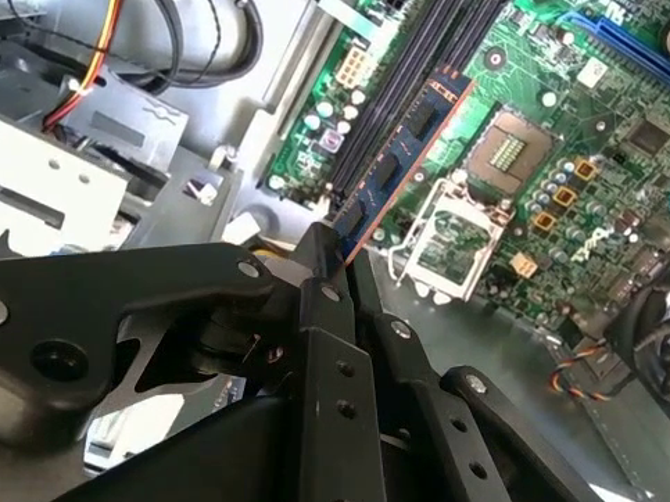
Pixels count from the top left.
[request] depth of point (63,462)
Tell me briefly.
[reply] 6.6 centimetres or so.
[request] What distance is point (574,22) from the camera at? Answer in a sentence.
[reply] That's 28.5 centimetres.
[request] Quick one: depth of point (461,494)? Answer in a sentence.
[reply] It's about 7.5 centimetres away.
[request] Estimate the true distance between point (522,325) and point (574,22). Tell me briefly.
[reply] Looks like 19.3 centimetres.
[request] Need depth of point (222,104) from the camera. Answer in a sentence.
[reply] I'd say 32.1 centimetres.
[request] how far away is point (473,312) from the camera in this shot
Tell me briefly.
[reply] Roughly 36.3 centimetres.
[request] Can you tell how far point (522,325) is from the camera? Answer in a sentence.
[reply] It's about 38.2 centimetres away.
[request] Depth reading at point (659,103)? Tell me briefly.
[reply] Roughly 31.9 centimetres from the viewpoint.
